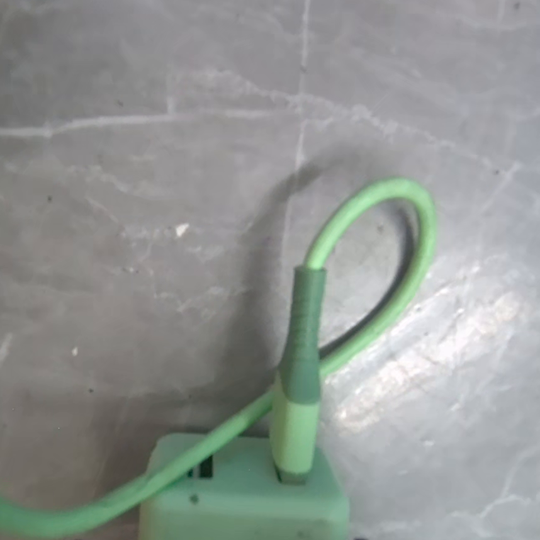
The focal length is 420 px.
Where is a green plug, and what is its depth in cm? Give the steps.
Position in the image: (299, 382)
Edges: (289, 482), (307, 267)
Span in the image = √((307 − 289)² + (482 − 267)²) = 216 px
True span ≈ 3.9 cm
Distance from the camera = focal length × true span / span in the image = 420 × 3.9 / 216 = 7.6 cm
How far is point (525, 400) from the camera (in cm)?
10.2
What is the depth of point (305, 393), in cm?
7.9
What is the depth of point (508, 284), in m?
0.097
